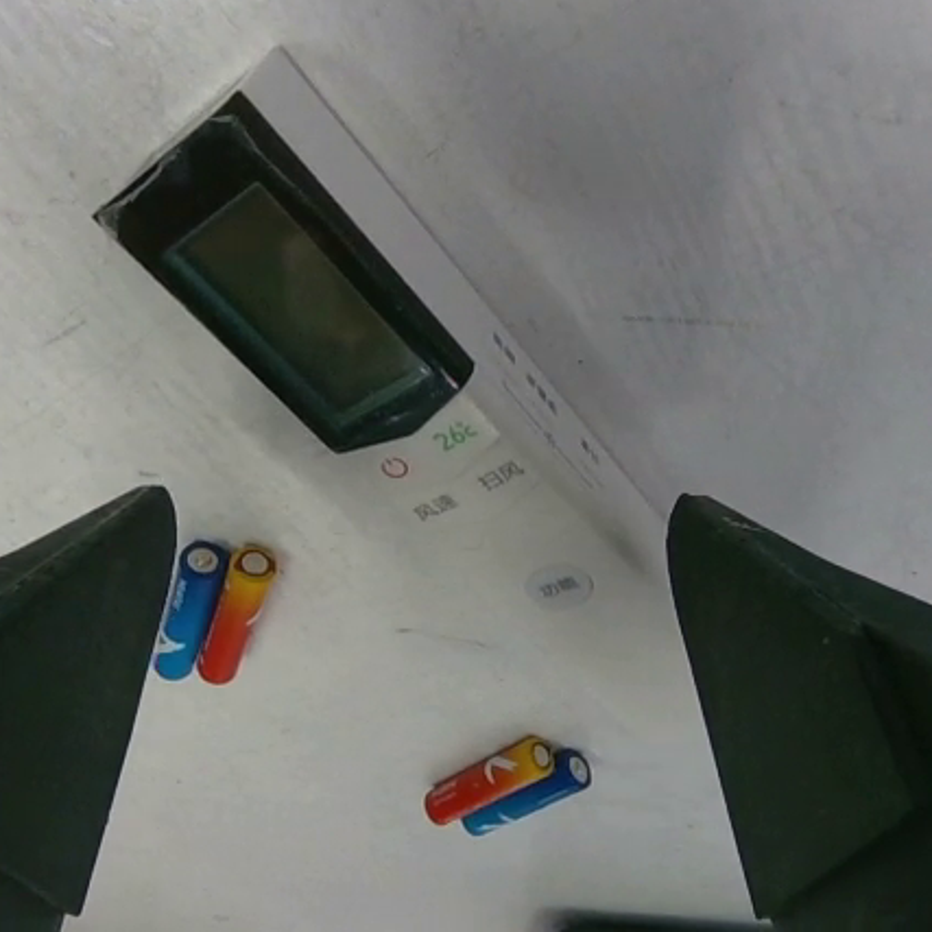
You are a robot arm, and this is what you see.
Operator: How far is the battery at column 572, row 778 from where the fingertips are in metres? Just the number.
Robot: 0.117
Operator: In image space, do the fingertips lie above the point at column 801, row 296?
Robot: no
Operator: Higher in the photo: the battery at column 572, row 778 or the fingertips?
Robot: the fingertips
